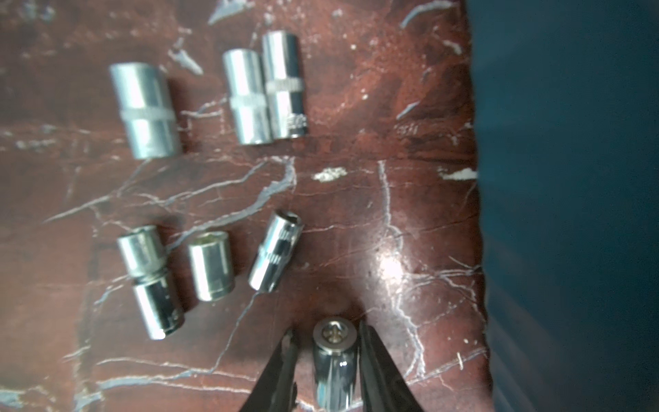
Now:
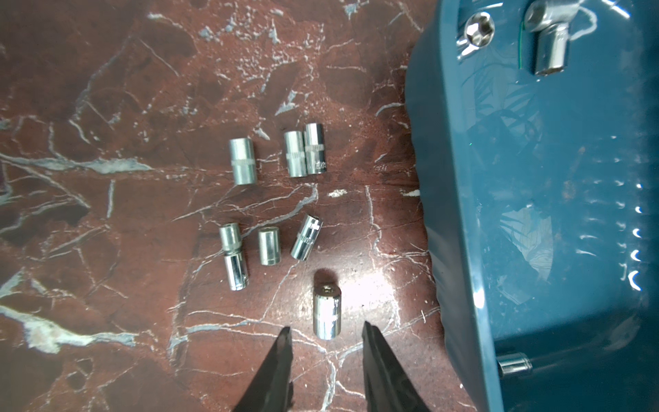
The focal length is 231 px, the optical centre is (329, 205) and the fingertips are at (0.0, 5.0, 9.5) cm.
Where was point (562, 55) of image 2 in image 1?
out of view
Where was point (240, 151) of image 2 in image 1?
[133, 91]
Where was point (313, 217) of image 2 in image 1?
[285, 218]
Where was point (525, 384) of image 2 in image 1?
out of view
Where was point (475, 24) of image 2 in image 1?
out of view
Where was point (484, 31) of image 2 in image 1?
out of view
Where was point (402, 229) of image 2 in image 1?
[437, 235]
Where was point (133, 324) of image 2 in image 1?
[11, 379]
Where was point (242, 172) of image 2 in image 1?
[144, 133]
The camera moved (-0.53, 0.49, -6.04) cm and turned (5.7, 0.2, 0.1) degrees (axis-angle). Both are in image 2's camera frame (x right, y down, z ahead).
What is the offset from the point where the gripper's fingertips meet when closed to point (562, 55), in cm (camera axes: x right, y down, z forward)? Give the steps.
Same point in image 1: out of view, so can't triangulate
Estimated depth ≈ 12.6 cm
Right of the camera ≈ 12.8 cm
Down from the camera ≈ -7.7 cm
Offset = (right, down, depth) − fingertips = (12.8, -7.7, 12.6) − (0.0, 5.0, 9.5) = (12.8, -12.7, 3.1) cm
If I closed now, would that point be between the fingertips? no
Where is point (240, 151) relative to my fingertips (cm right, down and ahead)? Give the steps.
Same point in image 1: (133, 91)
Lens distortion: small
Without the rotation = (133, 91) rotated by (-5.7, -0.2, -0.1) degrees = (140, 118)
Parallax in x = 140 − 240 = -100 px
Pixels from centre = 140 − 329 = -189 px
Depth = (focal length × move right − pixels from centre × move ahead) / parallax = (231 × (-0.53) − (-189) × (-6.04)) / (-100) = (-122.43 − 1141.56) / (-100) = -1263.99 / (-100) = 12.6 cm
Right of the camera ≈ -4.8 cm
Down from the camera ≈ -2.7 cm
Offset = (right, down, depth) − fingertips = (-4.8, -2.7, 12.6) − (0.0, 5.0, 9.5) = (-4.8, -7.7, 3.1) cm
If I closed now, would that point be between the fingertips? no
